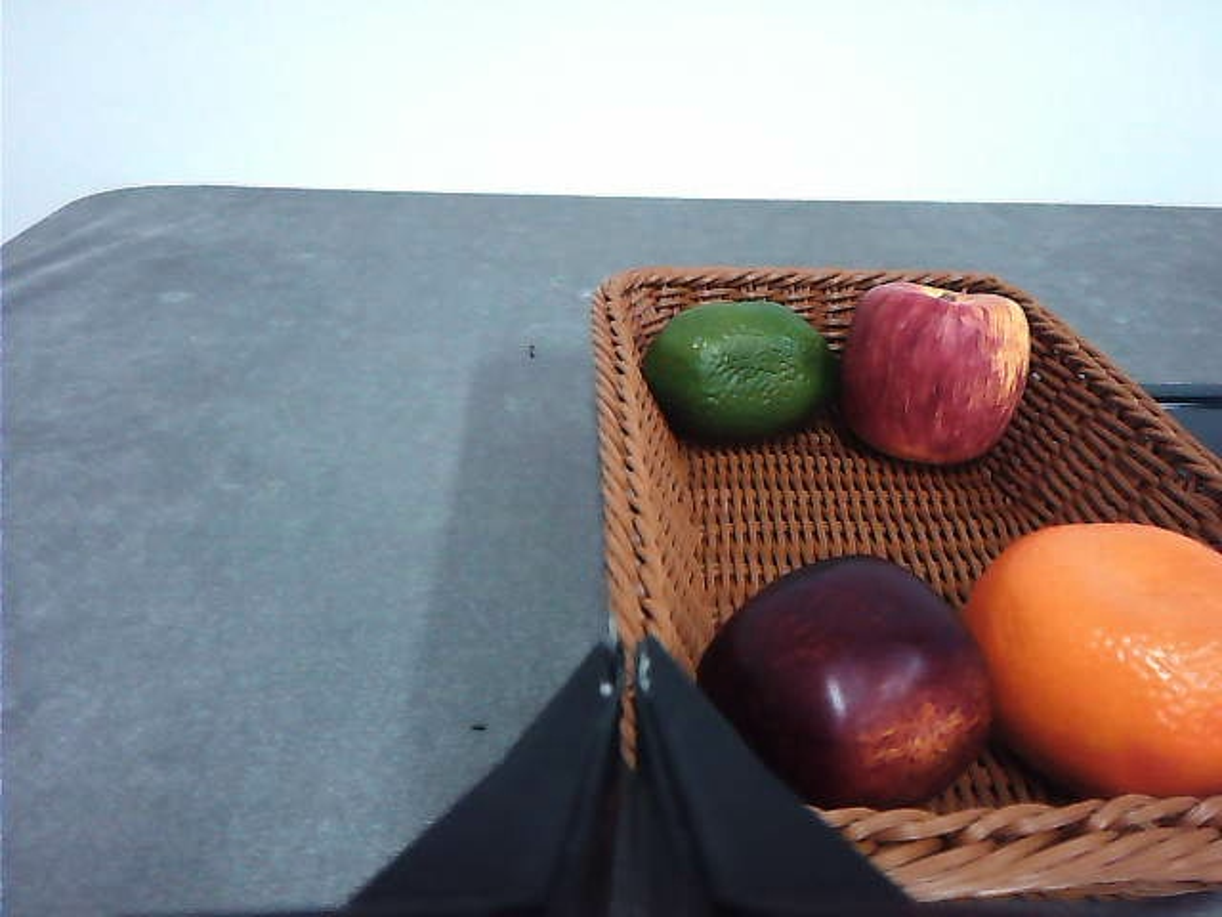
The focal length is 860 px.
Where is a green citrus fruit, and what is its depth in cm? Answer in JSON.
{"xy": [739, 367], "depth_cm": 34.5}
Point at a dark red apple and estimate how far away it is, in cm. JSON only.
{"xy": [850, 677], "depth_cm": 19.1}
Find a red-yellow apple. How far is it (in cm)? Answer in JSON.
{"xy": [936, 371], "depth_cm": 32.8}
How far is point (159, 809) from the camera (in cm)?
23.3
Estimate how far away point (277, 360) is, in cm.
45.3
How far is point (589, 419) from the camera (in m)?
0.413
